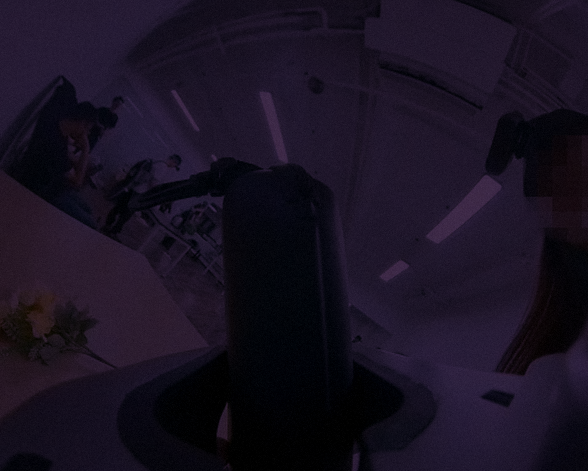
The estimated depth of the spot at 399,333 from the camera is 402.7 centimeters.
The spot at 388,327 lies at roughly 411.6 centimeters from the camera.
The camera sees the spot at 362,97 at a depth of 187.5 centimeters.
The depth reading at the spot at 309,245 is 8.1 centimeters.
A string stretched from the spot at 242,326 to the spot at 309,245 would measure 4.7 centimeters.
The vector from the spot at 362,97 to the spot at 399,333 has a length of 491.8 centimeters.
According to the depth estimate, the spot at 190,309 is 227.7 centimeters from the camera.
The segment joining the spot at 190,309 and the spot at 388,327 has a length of 446.0 centimeters.
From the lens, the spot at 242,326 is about 7.4 centimeters away.
